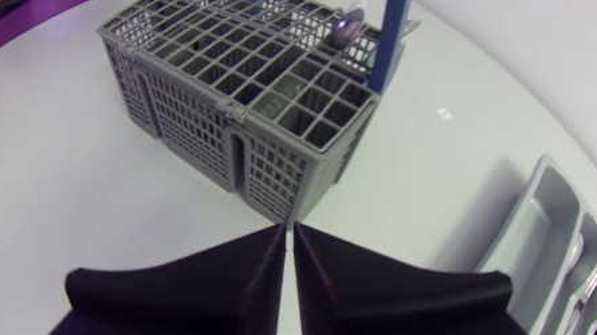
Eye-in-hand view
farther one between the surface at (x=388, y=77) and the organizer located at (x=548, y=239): The organizer located at (x=548, y=239).
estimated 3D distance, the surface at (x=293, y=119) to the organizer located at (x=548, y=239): 339 mm.
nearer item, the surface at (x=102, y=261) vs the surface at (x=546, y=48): The surface at (x=102, y=261).
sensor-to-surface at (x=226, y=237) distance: 244 mm.
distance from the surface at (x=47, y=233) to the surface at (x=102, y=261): 71 mm.
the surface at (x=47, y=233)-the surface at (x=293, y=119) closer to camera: The surface at (x=293, y=119).
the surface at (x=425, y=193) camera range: 295 mm.
